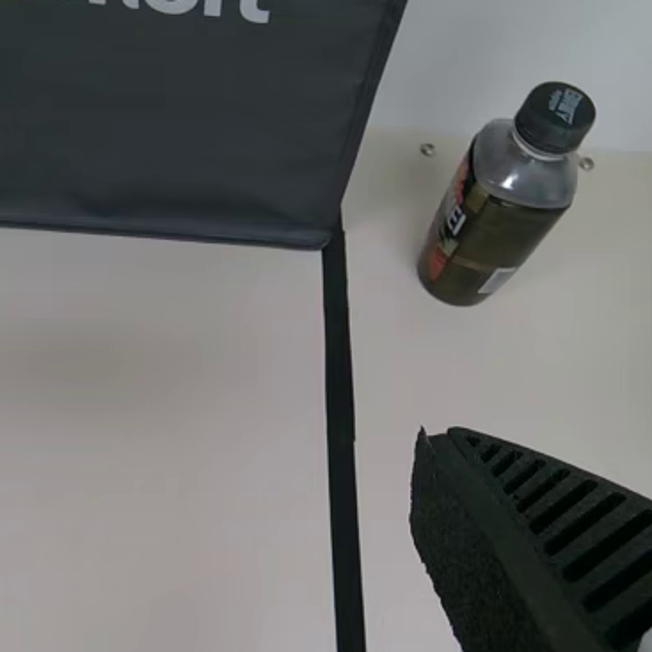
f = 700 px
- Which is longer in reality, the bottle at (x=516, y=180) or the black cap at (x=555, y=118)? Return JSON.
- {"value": "bottle"}
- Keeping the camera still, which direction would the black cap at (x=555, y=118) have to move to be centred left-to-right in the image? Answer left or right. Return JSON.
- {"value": "left"}
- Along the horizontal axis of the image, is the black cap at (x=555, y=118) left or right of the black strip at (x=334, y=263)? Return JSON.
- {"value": "right"}
